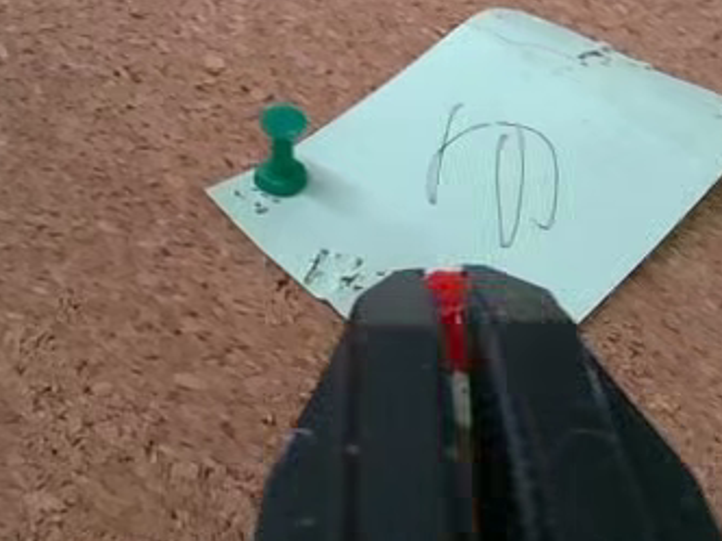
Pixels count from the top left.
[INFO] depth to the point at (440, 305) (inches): 3.7
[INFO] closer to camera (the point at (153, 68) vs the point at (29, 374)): point at (29, 374)
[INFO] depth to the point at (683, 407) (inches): 4.2
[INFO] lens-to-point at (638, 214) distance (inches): 5.0
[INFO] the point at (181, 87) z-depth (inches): 5.5
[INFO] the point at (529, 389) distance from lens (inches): 2.9
